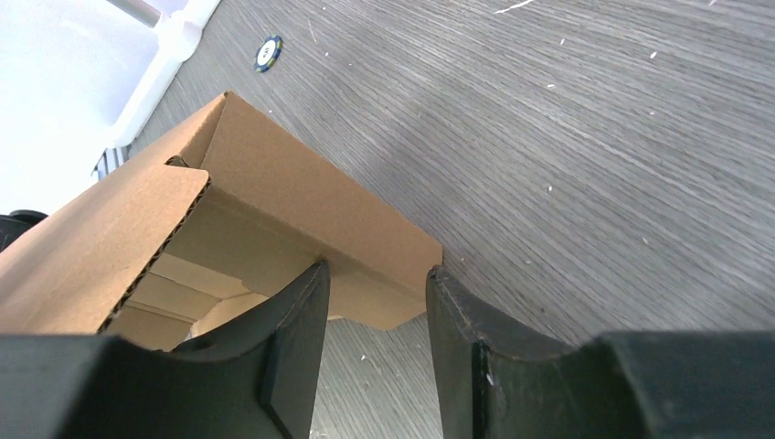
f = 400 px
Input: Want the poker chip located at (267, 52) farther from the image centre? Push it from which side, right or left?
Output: right
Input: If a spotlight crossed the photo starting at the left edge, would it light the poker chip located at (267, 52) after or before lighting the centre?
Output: before
